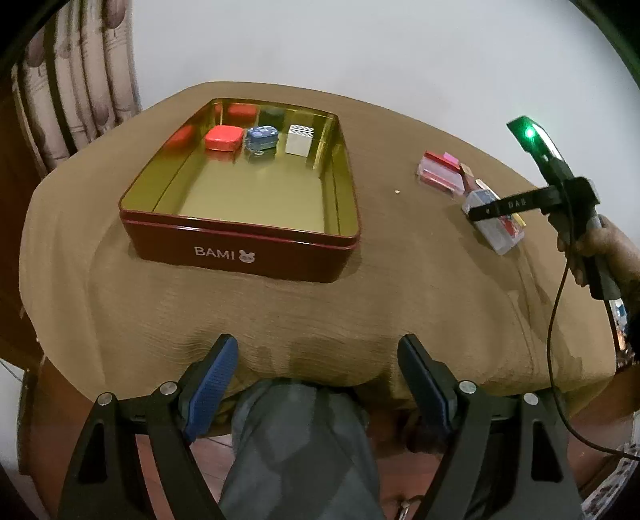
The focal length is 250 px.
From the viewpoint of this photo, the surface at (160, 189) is 0.19 metres away.
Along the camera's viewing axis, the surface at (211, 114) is 0.27 metres out.
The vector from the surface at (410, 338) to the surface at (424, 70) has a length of 0.62 metres.
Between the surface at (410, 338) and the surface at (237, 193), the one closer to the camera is the surface at (410, 338).
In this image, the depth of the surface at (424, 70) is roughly 0.40 metres.
